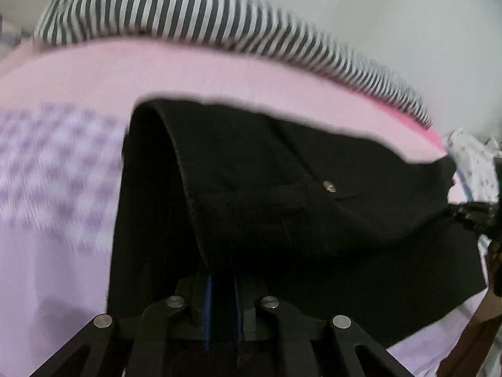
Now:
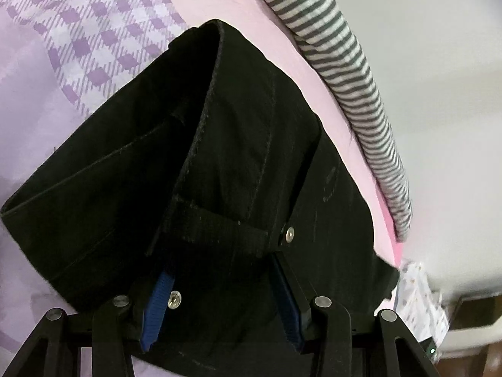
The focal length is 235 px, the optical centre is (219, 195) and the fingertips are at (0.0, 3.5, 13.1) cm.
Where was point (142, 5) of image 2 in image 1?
[77, 140]
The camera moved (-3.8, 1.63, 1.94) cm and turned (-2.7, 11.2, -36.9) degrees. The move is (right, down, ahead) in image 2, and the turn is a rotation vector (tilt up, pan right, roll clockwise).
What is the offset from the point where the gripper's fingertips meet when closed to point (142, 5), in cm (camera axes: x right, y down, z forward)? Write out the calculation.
Same point in image 1: (77, 140)
Lens distortion: too large to triangulate
Depth by eye ≈ 14.1 cm
Right of the camera ≈ -6.5 cm
Down from the camera ≈ -16.0 cm
From the fingertips = (right, down, depth) - fingertips = (-6.5, -16.0, 14.1) - (0.0, 3.5, 13.1) = (-6.5, -19.5, 1.0) cm
Between the fingers? no
